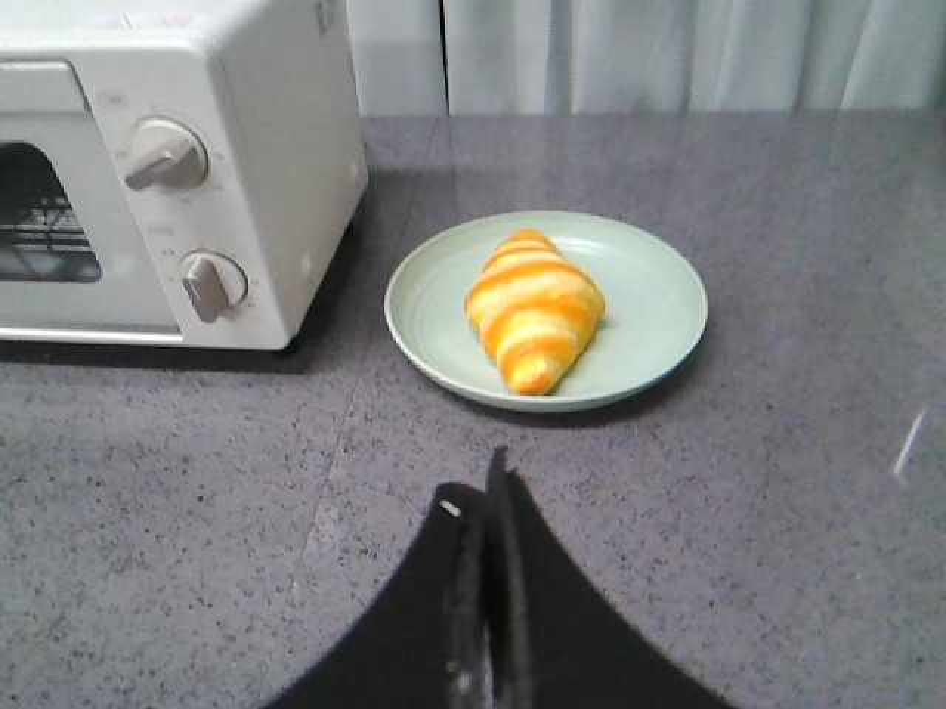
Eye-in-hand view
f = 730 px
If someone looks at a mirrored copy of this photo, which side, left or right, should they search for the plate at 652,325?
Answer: left
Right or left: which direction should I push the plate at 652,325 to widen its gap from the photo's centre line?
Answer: right
